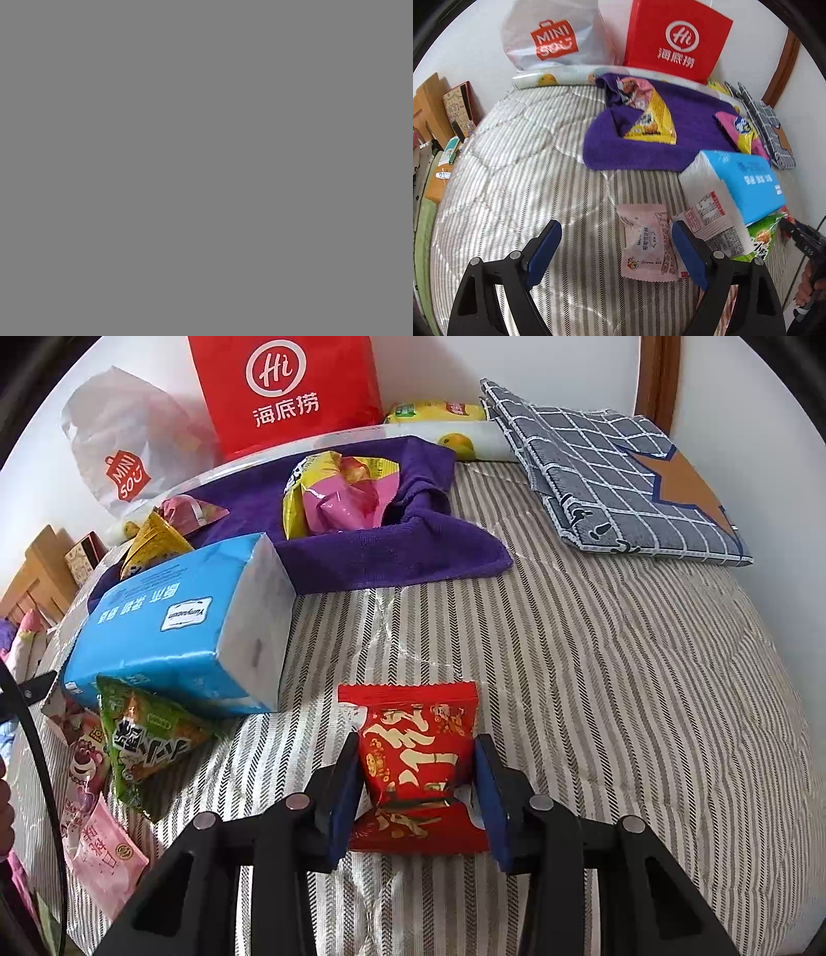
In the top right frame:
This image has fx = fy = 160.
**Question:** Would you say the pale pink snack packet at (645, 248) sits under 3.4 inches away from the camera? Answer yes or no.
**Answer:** no

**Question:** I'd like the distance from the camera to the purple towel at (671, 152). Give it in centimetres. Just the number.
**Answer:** 16.6

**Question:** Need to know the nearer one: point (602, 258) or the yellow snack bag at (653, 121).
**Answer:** point (602, 258)

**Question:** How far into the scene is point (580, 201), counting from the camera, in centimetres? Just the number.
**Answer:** 15.6

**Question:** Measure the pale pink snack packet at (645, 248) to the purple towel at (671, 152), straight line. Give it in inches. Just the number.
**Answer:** 4.1

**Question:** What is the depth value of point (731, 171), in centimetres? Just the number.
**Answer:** 12.7

